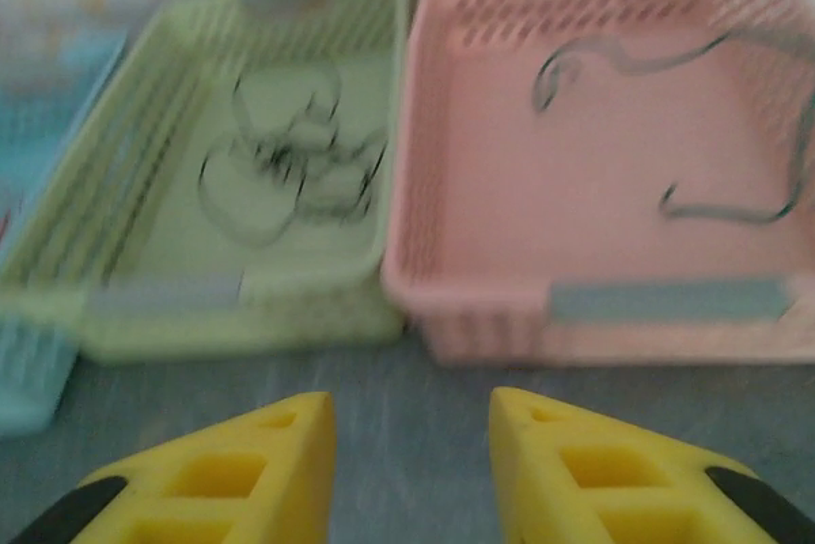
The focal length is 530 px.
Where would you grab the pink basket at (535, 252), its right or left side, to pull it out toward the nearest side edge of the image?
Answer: right
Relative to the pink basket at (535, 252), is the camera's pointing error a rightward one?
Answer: no
